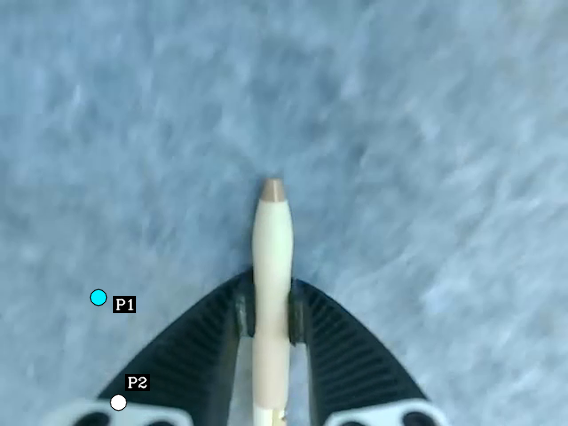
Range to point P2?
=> 0.078 metres
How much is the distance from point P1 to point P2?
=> 0.064 metres
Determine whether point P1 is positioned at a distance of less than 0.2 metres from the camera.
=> yes
